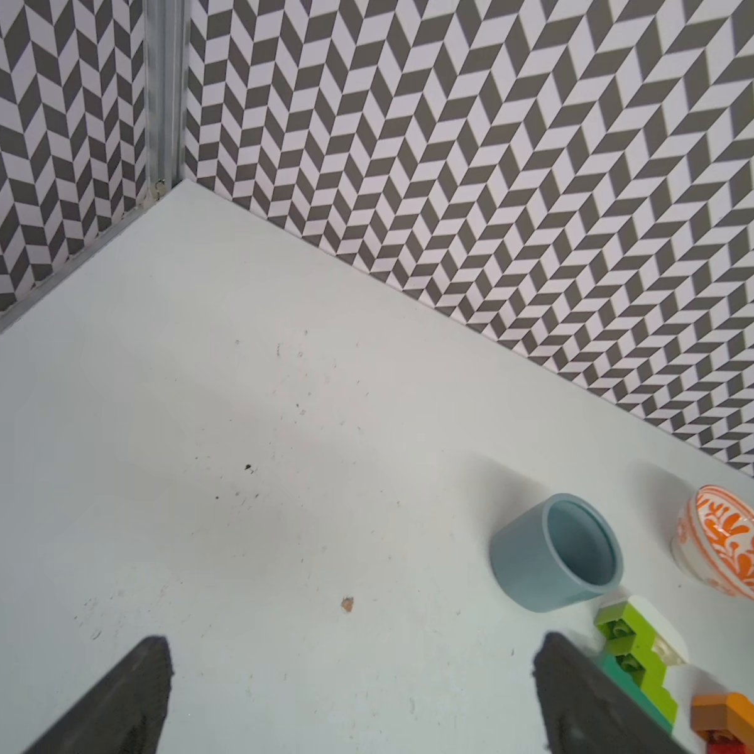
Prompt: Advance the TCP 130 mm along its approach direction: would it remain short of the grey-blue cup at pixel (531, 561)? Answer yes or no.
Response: Yes.

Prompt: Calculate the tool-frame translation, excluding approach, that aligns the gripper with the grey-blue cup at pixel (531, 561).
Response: Right: 159 mm, down: 168 mm.

